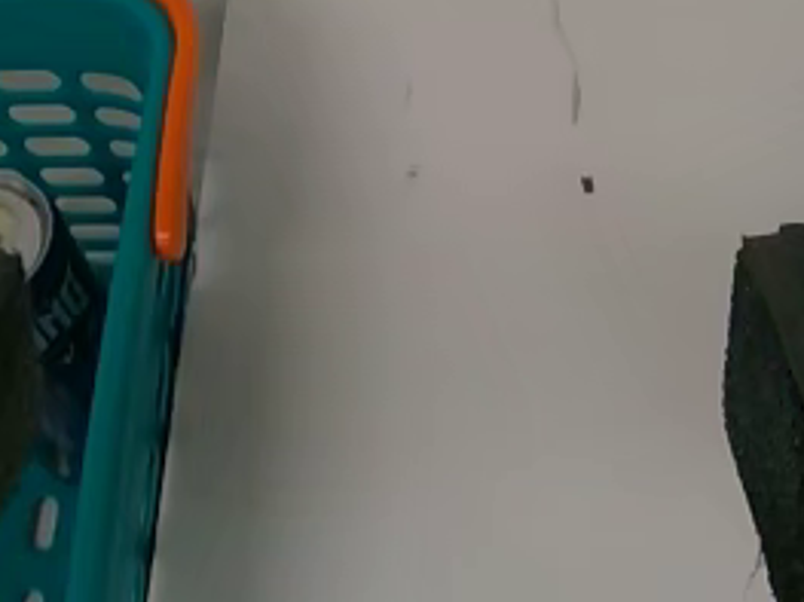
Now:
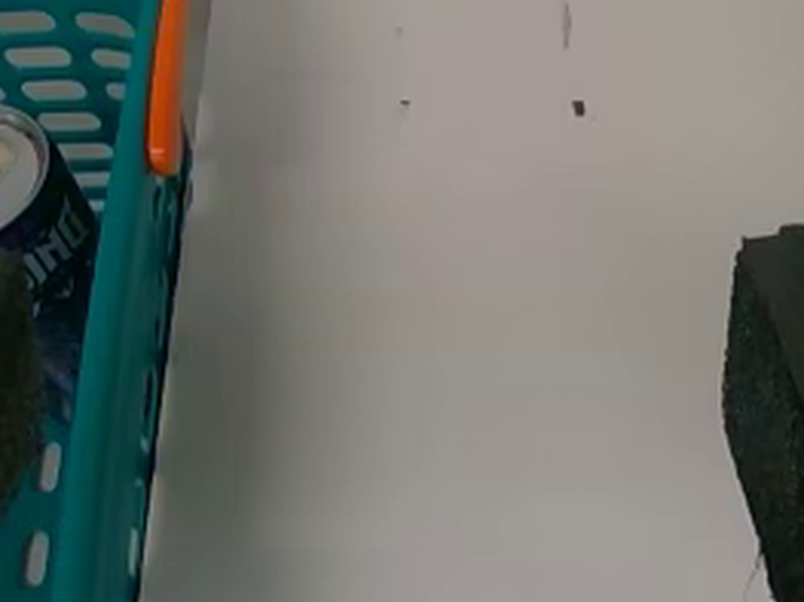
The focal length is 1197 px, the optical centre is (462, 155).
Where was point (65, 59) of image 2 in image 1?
[70, 116]
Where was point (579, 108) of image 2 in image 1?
[587, 184]
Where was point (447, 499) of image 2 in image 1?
[451, 585]
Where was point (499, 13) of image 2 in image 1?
[508, 80]
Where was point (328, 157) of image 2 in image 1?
[334, 226]
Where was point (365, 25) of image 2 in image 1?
[372, 90]
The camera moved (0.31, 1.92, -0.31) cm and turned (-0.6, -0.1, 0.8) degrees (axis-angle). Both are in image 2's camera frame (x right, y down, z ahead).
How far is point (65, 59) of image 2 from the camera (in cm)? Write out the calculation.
Same point in image 1: (70, 116)
Lens distortion: small
Without the rotation = (70, 116) rotated by (0.6, 0.1, -0.8) degrees = (72, 109)
Shift in y = 109 - 59 = 50 px
Pixels from centre = 109 - 155 = -46 px
Depth = (focal length × move down - pixels from centre × move ahead) / shift = (1197 × 1.92 - (-46) × (-0.31)) / 50 = (2298.24 - 14.26) / 50 = 2283.98 / 50 = 45.7 cm
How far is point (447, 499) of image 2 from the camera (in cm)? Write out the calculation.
Same point in image 1: (451, 585)
Lens distortion: small
Without the rotation = (451, 585) rotated by (0.6, 0.1, -0.8) degrees = (459, 571)
Shift in y = 571 - 499 = 72 px
Pixels from centre = 571 - 155 = 416 px
Depth = (focal length × move down - pixels from centre × move ahead) / shift = (1197 × 1.92 - 416 × (-0.31)) / 72 = (2298.24 - (-128.96)) / 72 = 2427.2 / 72 = 33.7 cm
